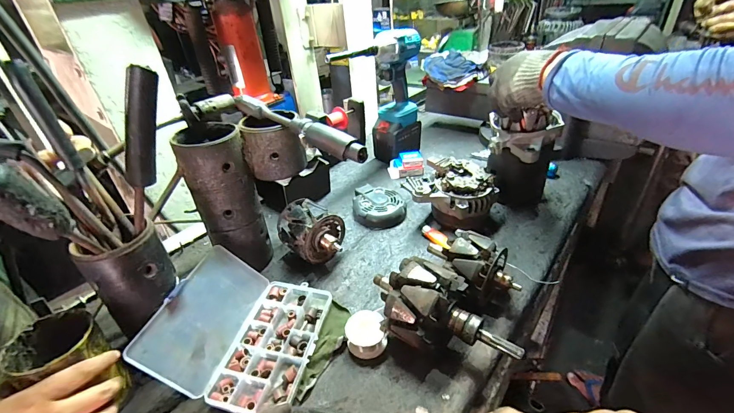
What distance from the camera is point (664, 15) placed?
6.465ft

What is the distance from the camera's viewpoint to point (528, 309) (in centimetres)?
49.6

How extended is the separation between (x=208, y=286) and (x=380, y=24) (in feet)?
6.370

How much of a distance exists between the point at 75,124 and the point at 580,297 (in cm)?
171.3

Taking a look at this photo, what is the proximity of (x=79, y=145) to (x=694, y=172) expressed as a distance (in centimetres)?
88.9

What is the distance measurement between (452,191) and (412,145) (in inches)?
11.74

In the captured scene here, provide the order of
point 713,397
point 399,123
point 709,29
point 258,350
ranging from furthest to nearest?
point 709,29 > point 399,123 > point 713,397 > point 258,350

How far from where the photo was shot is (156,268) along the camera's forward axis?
0.393 metres

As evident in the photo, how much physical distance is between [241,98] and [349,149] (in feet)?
0.750

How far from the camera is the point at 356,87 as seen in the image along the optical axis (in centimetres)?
108.8

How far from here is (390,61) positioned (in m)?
0.711

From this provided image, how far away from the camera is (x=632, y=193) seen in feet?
2.737

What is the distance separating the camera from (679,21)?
1.880m

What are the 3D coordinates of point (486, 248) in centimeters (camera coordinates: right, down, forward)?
(16.1, 5.7, 45.3)

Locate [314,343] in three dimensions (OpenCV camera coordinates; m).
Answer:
(-0.067, 0.176, 0.433)

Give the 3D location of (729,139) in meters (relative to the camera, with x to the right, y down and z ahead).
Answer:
(0.304, -0.056, 0.282)

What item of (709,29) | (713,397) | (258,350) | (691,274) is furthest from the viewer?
(709,29)

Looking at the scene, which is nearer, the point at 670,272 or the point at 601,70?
the point at 601,70

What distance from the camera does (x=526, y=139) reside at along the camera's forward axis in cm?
57.2

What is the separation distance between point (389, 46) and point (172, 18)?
0.645 m

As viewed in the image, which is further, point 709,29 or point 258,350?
point 709,29

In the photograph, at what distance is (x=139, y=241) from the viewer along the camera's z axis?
36.9cm

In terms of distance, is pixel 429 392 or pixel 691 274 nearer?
pixel 429 392
